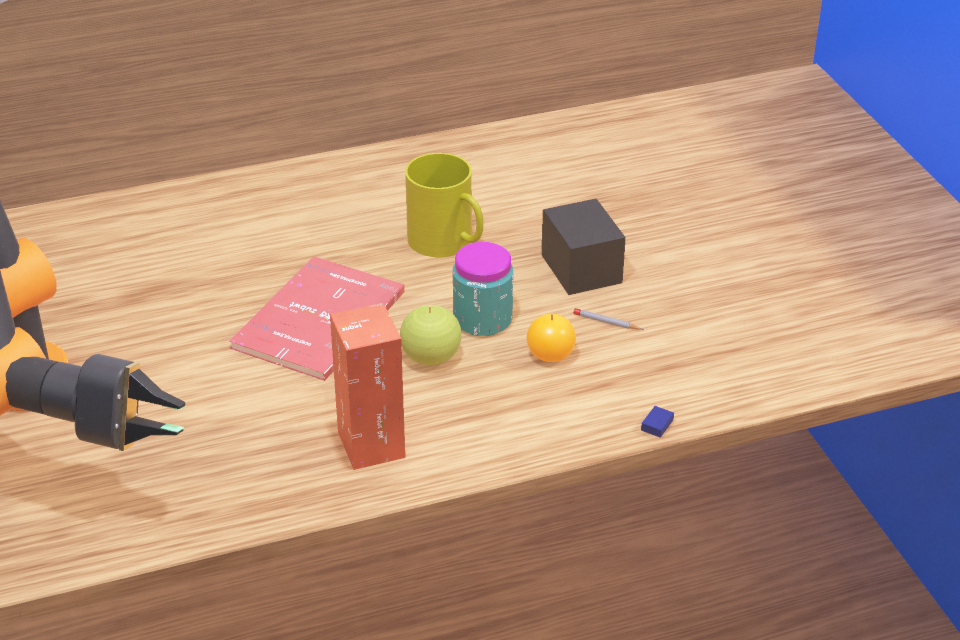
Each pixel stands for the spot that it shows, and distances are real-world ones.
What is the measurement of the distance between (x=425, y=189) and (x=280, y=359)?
1.022 feet

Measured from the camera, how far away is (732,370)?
206.7 cm

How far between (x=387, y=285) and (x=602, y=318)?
29.0cm

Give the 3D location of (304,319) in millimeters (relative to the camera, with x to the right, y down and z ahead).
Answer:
(-228, -1, 2126)

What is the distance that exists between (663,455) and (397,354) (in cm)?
35.9

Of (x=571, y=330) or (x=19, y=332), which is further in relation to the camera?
(x=571, y=330)

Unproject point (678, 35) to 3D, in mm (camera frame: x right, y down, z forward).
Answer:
(504, -722, 4161)

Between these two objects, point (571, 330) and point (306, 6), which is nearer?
point (571, 330)

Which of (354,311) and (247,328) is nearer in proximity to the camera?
(354,311)

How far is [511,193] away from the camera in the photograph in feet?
7.806

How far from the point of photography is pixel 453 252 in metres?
2.256

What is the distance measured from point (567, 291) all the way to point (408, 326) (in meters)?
0.258

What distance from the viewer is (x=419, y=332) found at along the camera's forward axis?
2028 mm

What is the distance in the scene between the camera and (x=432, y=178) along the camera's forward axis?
2277 millimetres

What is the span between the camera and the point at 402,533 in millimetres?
2783

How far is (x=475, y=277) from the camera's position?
81.05 inches

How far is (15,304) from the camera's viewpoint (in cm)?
191.5
